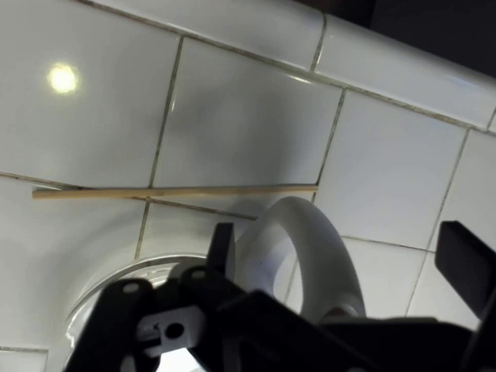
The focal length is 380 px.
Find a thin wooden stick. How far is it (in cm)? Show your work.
Location: (163, 191)
Edges: (32, 194), (317, 189)
Size in the image = sqrt((317 - 32)**2 + (194 - 189)**2) = 285 px
Real size ~ 18.1 cm
Depth = focal length * real size / size in the image = 380 * 18.1 / 285 = 24.1 cm
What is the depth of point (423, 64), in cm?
27.1
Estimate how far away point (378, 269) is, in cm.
30.2
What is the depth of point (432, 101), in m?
0.28
